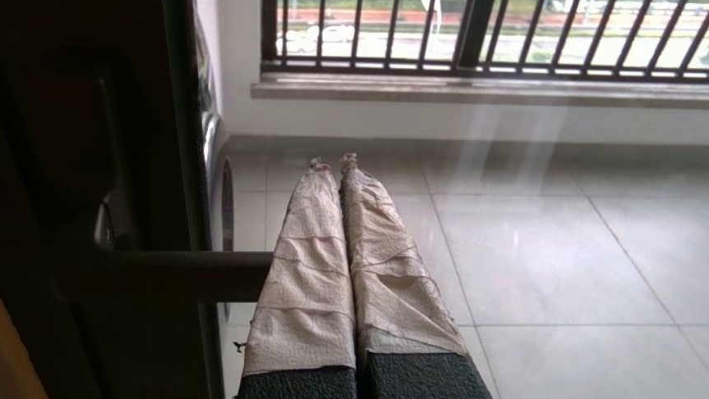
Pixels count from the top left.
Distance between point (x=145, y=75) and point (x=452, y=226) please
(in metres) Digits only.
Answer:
1.76
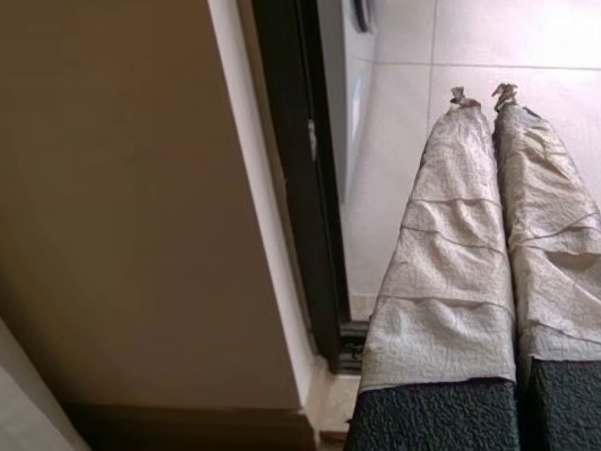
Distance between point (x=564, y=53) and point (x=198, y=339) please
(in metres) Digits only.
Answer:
1.06
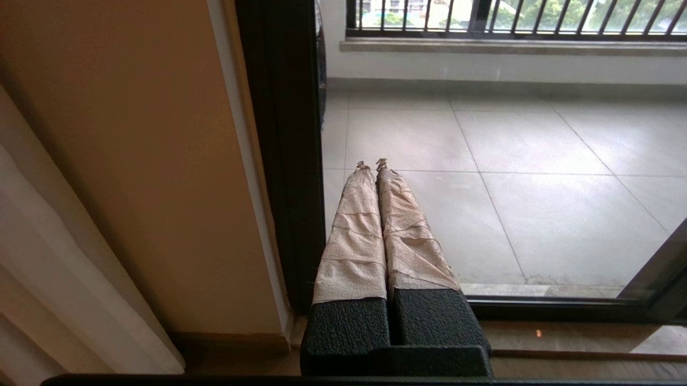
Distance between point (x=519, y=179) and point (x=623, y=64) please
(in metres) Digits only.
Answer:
1.24
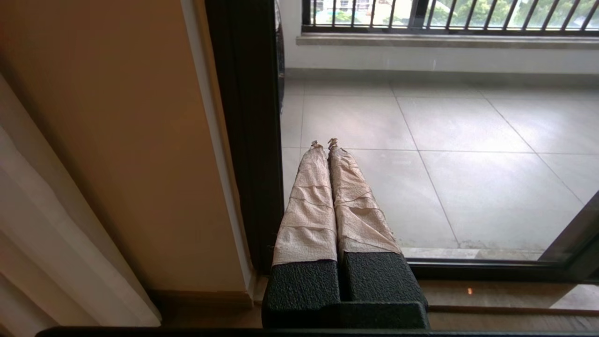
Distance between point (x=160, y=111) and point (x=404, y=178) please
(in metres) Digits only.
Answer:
1.18
